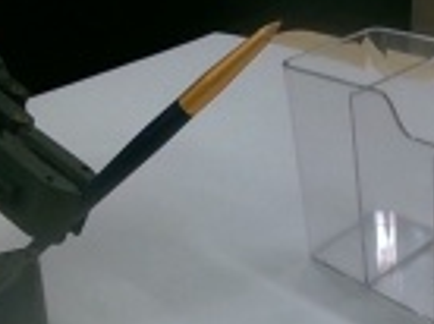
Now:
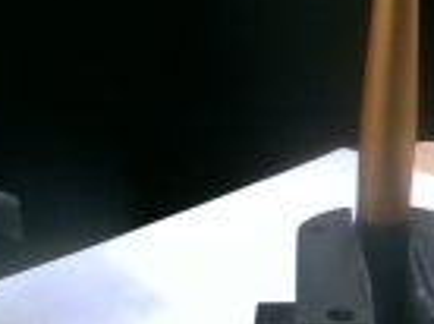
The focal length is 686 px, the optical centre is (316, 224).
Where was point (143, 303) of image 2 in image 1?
hidden
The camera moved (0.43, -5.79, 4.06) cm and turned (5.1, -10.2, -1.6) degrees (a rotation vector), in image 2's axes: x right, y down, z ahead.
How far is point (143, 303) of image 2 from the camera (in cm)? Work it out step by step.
In image 1: hidden, so can't triangulate
Depth by eye ≈ 46.4 cm
